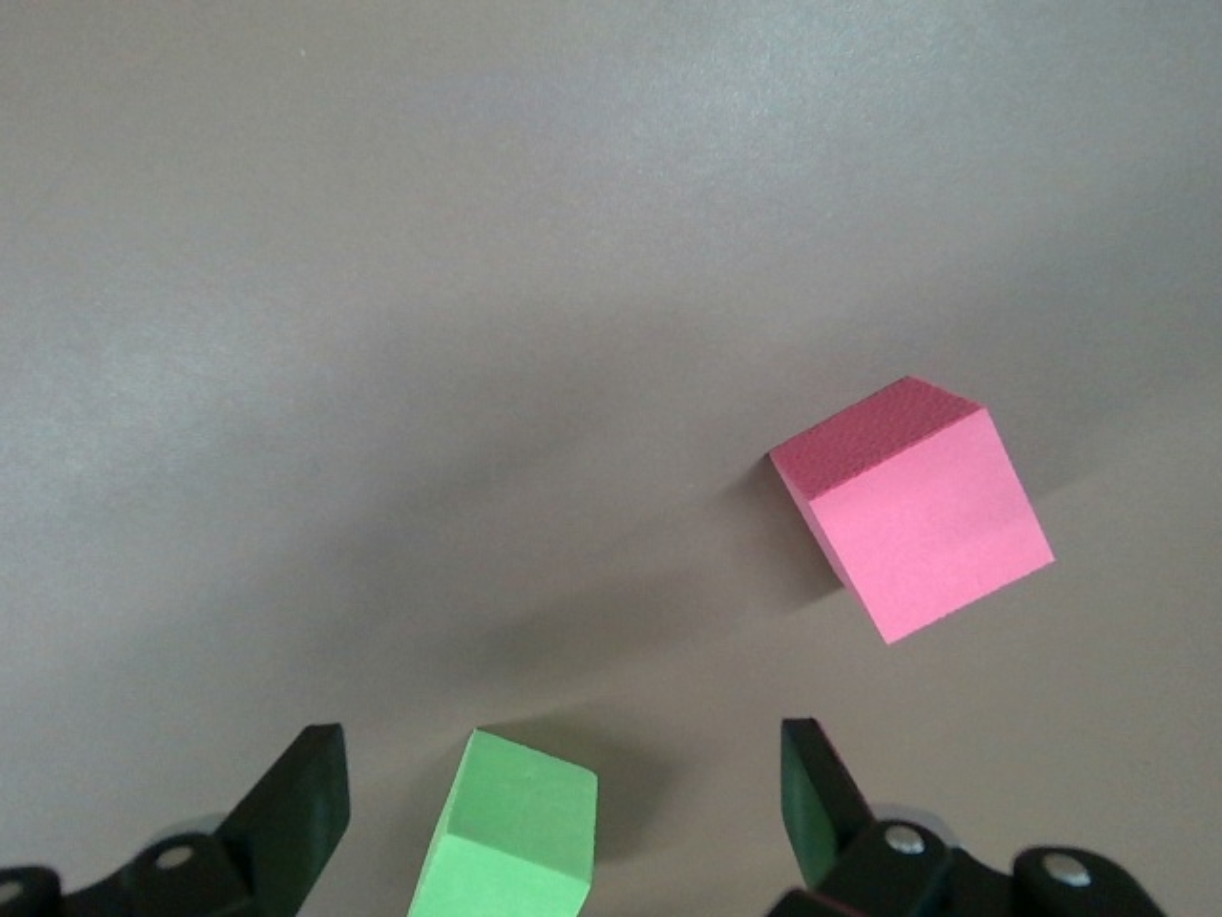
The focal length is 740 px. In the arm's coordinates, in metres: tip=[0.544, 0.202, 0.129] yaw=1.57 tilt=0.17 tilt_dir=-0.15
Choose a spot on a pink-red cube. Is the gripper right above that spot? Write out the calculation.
Pink-red cube: pixel (905, 488)
Where the gripper would land: (593, 518)
Error right in the picture: about 0.099 m
Error up in the picture: about 0.031 m
Picture right, in the arm's axes = (cos(yaw), sin(yaw)) = (cos(1.57), sin(1.57)) = (0.001, 1.000)
Picture up, in the arm's axes = (-sin(yaw), cos(yaw)) = (-1.000, 0.001)
Move = error right * picture right + error up * picture up = 0.099 * (0.001, 1.000) + 0.031 * (-1.000, 0.001) = (-0.031, 0.099) m
New position = tip + move = (0.544, 0.202) + (-0.031, 0.099) = (0.513, 0.301) m
Length of the move = sqrt((-0.031)^2 + 0.099^2) = 0.104 m
Lined up (within 0.02 m)? 0.104 >= 0.02, so no
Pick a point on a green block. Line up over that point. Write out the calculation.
Green block: pixel (510, 851)
Where the gripper would land: (593, 518)
Error right in the picture: about -0.030 m
Error up in the picture: about -0.108 m
Picture right, in the arm's axes = (cos(yaw), sin(yaw)) = (cos(1.57), sin(1.57)) = (0.001, 1.000)
Picture up, in the arm's axes = (-sin(yaw), cos(yaw)) = (-1.000, 0.001)
Move = error right * picture right + error up * picture up = -0.030 * (0.001, 1.000) + (-0.108) * (-1.000, 0.001) = (0.108, -0.030) m
New position = tip + move = (0.544, 0.202) + (0.108, -0.030) = (0.652, 0.172) m
Length of the move = sqrt(0.108^2 + (-0.030)^2) = 0.112 m
Lined up to begin with (within 0.02 m)? 0.112 >= 0.02, so no
